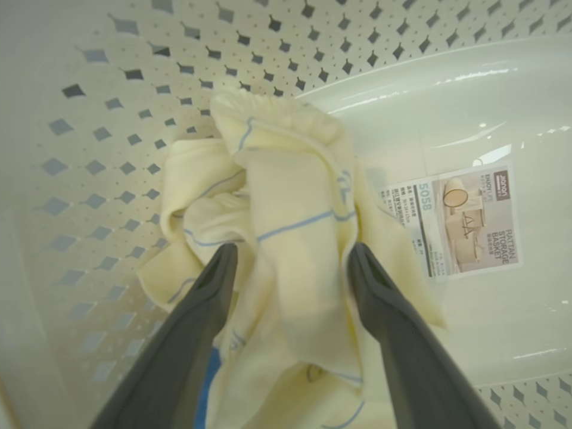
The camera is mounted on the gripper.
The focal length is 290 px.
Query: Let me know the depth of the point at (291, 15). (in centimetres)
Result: 9.6 cm
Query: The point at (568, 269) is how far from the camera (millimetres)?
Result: 156 mm
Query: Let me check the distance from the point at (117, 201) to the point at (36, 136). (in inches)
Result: 1.6 in
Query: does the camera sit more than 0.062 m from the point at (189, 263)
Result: yes
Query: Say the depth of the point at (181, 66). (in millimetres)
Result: 107 mm
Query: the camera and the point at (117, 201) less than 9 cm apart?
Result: no
